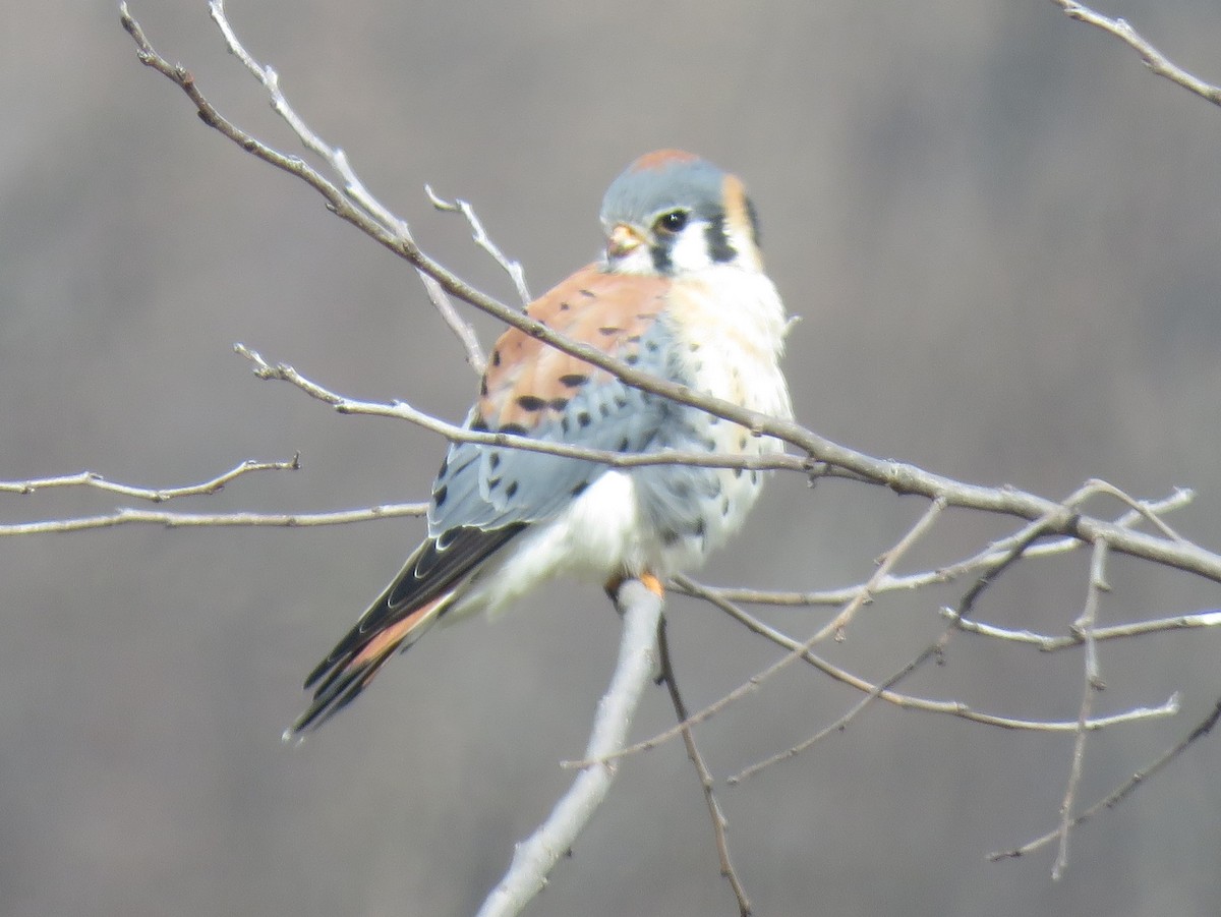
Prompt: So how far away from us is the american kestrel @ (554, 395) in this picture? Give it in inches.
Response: 26.4 in

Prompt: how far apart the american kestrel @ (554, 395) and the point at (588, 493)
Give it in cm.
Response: 3.4 cm

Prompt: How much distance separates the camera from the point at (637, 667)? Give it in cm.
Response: 58.0 cm

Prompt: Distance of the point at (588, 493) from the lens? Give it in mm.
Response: 667 mm

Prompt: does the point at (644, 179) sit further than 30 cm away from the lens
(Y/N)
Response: Y

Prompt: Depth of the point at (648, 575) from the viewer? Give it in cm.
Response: 67.5 cm

